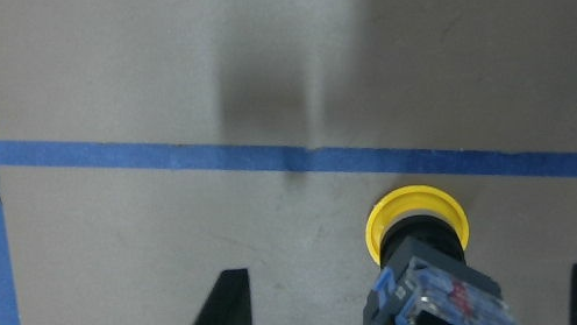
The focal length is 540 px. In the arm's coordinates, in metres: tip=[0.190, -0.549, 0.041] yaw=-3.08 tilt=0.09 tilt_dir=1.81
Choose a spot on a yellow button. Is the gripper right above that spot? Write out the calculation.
Yellow button: pixel (427, 270)
Spot straight below the gripper: (406, 278)
Gap right in the picture ~ 0.004 m
Gap up in the picture ~ 0.008 m
Picture right, in the arm's axes = (cos(yaw), sin(yaw)) = (cos(-3.08), sin(-3.08)) = (-0.998, -0.062)
Picture up, in the arm's axes = (-sin(yaw), cos(yaw)) = (0.062, -0.998)
Move = gap right * picture right + gap up * picture up = 0.004 * (-0.998, -0.062) + 0.008 * (0.062, -0.998) = (-0.003, -0.008) m
New position = tip + move = (0.190, -0.549) + (-0.003, -0.008) = (0.187, -0.557) m
Length of the move = sqrt((-0.003)**2 + (-0.008)**2) = 0.009 m
Lined up (within 0.02 m)? 0.009 < 0.02, so yes
